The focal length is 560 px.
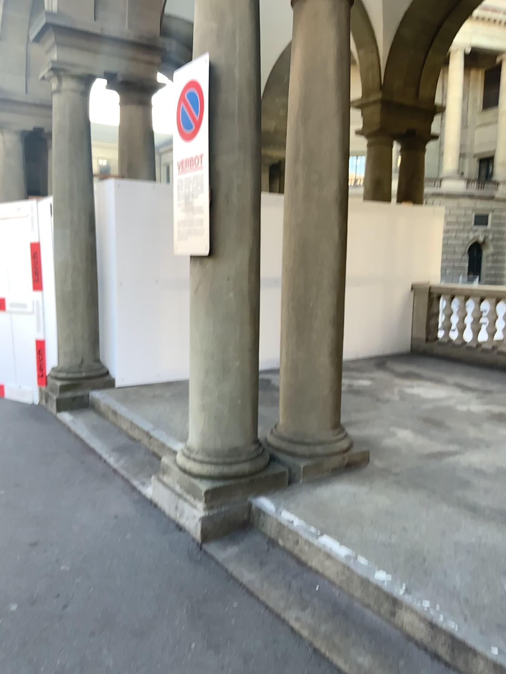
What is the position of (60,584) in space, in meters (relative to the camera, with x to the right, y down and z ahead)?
(-0.88, 1.18, 2.61)

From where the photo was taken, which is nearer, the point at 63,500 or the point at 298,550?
the point at 298,550

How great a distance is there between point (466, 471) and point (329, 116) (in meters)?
2.32

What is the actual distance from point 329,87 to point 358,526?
98.2 inches

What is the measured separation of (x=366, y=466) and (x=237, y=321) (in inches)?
50.2

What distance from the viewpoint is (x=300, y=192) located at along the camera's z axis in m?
3.47

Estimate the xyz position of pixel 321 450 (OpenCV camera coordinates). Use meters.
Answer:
(0.43, 0.75, 3.52)

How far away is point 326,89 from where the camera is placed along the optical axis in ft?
11.0

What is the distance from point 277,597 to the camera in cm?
248

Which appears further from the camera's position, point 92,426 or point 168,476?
point 92,426

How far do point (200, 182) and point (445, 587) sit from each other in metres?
2.31

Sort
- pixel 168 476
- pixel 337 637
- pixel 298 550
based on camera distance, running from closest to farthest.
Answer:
pixel 337 637, pixel 298 550, pixel 168 476

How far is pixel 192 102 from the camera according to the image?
311 cm

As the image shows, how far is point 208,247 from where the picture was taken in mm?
3113

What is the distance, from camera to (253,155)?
314 centimetres

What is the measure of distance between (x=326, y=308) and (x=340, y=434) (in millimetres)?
844

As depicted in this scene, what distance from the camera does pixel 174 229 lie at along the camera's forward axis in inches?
130

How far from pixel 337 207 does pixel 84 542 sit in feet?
7.91

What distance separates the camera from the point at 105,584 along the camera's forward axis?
2600mm

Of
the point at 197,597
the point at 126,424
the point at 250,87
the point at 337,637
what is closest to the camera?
the point at 337,637

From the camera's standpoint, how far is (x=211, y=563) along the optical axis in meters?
2.76

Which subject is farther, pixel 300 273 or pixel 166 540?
pixel 300 273

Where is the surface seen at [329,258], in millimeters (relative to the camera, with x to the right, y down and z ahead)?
(483, -446, 3514)
